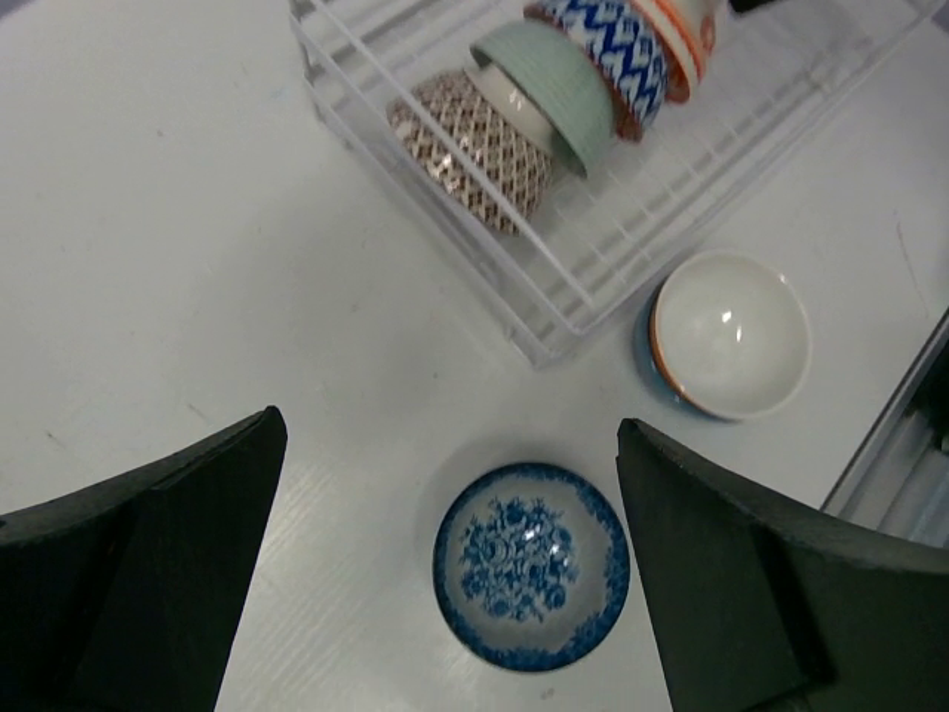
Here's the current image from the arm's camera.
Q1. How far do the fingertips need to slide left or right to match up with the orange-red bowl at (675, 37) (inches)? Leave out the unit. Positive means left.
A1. -5.0

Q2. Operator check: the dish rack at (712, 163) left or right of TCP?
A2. right

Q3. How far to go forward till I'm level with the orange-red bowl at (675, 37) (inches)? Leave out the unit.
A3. 11.9

